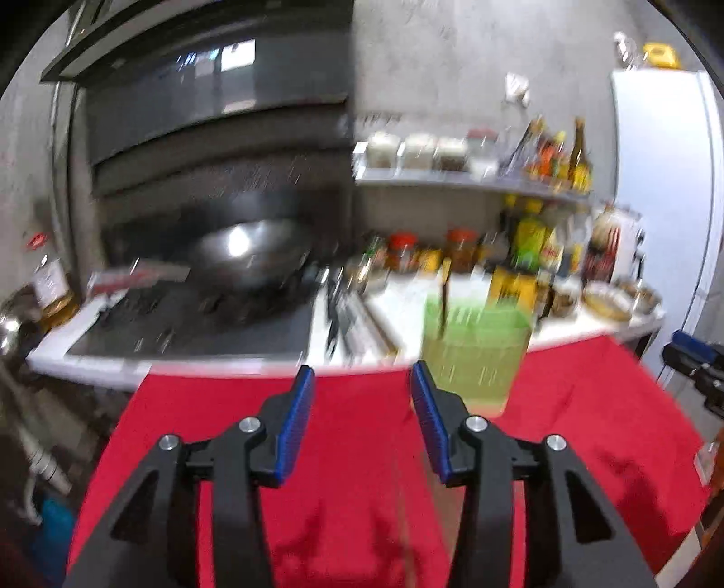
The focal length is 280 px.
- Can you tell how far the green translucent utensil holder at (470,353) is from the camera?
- Roughly 30.6 centimeters from the viewpoint.
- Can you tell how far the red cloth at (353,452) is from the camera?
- The camera is 30.1 centimeters from the red cloth at (353,452).
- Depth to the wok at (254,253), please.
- Somewhere near 69.3 centimeters.
